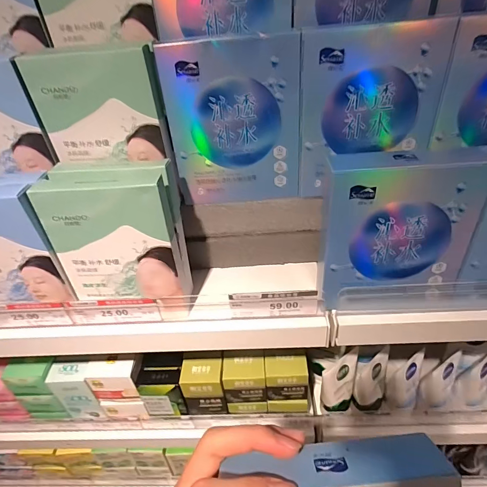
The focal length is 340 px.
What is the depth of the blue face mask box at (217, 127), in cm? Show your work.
Endpoints: (226, 38), (226, 202)
Physical span: about 17.9 cm
Span in the image = 202 - 38 = 164 px
Depth = focal length * physical span / span in the image = 340 * 17.9 / 164 = 37.1 cm
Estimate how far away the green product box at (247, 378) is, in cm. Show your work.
Endpoints: (245, 351), (245, 413)
Physical span: about 10.0 cm
Span in the image = 413 - 351 = 62 px
Depth = focal length * physical span / span in the image = 340 * 10.0 / 62 = 54.8 cm
